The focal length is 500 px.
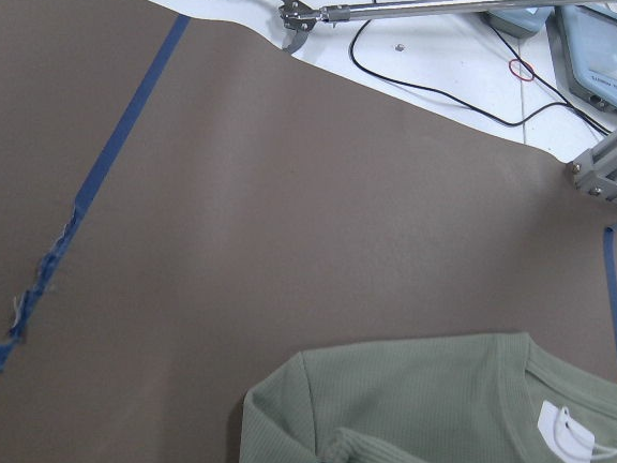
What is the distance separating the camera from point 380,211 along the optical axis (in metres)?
0.371

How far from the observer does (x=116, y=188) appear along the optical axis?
0.314 m

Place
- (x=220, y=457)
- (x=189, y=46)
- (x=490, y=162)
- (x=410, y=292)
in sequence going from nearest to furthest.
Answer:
(x=220, y=457) < (x=410, y=292) < (x=189, y=46) < (x=490, y=162)

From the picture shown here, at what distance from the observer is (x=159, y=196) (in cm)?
32.0

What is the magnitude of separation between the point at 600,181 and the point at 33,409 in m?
0.449

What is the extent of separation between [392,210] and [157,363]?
0.199 m

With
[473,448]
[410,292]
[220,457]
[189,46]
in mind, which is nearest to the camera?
[220,457]

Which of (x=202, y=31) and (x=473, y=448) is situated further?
(x=202, y=31)

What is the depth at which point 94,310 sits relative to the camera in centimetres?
27.5

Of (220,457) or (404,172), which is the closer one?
(220,457)

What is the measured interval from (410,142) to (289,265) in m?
0.164

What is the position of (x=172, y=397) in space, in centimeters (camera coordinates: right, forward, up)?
(-7.2, 26.6, -8.8)

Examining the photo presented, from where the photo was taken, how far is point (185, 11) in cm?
55.6

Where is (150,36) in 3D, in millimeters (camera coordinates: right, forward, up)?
(-123, 383, 151)

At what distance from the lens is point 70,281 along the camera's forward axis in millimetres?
278

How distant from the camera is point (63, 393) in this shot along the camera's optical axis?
0.820 ft

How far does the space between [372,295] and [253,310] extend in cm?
8.2

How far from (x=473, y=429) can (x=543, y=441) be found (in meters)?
0.050

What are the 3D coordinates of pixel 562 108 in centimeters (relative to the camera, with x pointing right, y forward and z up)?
(35.1, 69.2, 16.9)

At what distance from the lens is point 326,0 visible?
0.650 m

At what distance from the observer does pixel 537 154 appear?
1.490ft

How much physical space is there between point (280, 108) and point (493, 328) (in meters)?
0.226

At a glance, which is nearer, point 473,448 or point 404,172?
point 473,448
